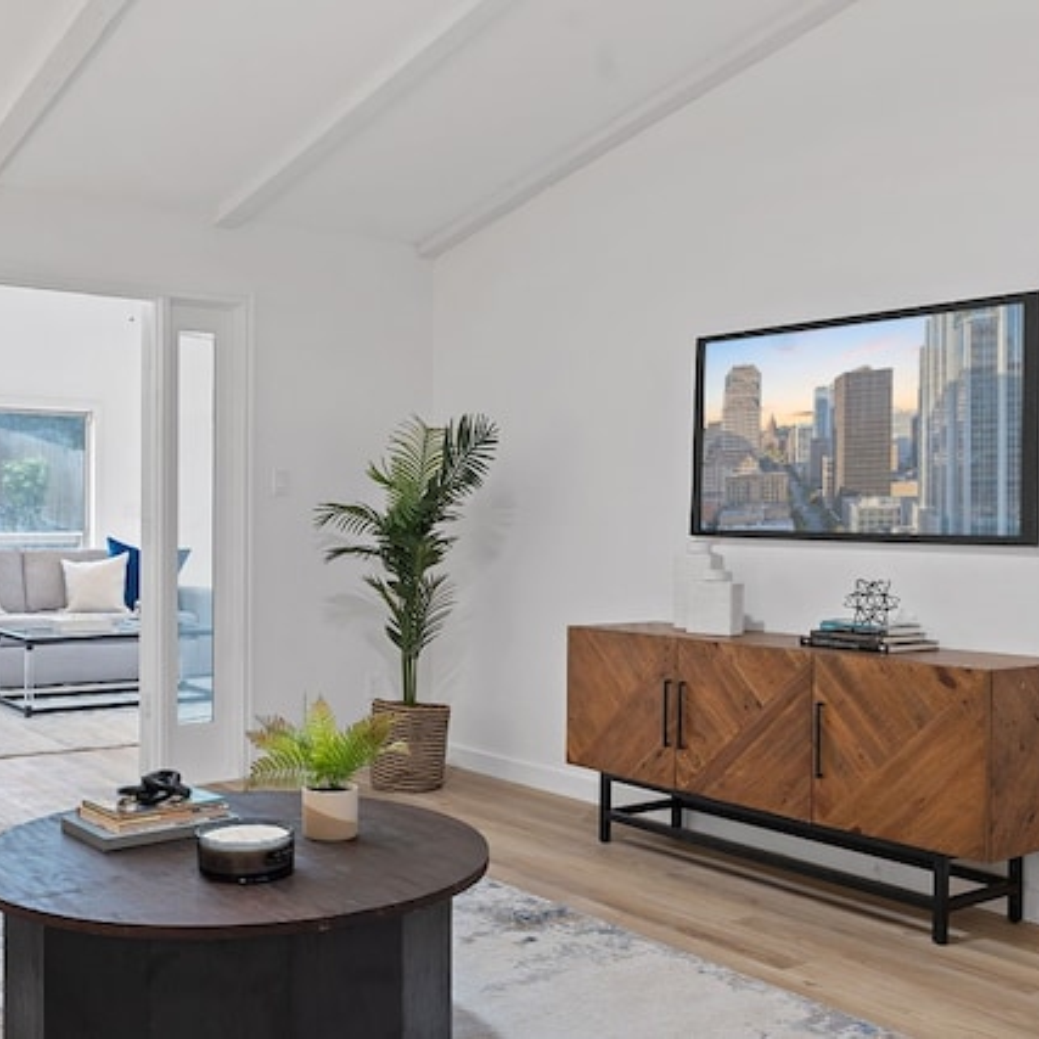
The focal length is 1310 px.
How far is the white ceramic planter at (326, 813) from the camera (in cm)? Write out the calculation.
Opposite edges: (300, 813), (359, 813)
Actual span ≈ 12.3 cm
Span in the image = 359 − 300 = 59 px
Depth = focal length × actual span / span in the image = 1310 × 12.3 / 59 = 273.1 cm
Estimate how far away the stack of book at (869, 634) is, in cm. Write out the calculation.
Opposite edges: (802, 636), (937, 641)
Actual span ≈ 38.4 cm
Span in the image = √((937 − 802)² + (641 − 636)²) = 135 px
Depth = focal length × actual span / span in the image = 1310 × 38.4 / 135 = 372.6 cm
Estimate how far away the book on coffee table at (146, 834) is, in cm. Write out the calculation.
Opposite edges: (60, 817), (231, 819)
Actual span ≈ 35.5 cm
Span in the image = √((231 − 60)² + (819 − 817)²) = 171 px
Depth = focal length × actual span / span in the image = 1310 × 35.5 / 171 = 272.0 cm
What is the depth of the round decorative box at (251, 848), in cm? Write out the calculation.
Opposite edges: (195, 851), (295, 851)
Actual span ≈ 19.0 cm
Span in the image = 295 − 195 = 100 px
Depth = focal length × actual span / span in the image = 1310 × 19.0 / 100 = 248.9 cm
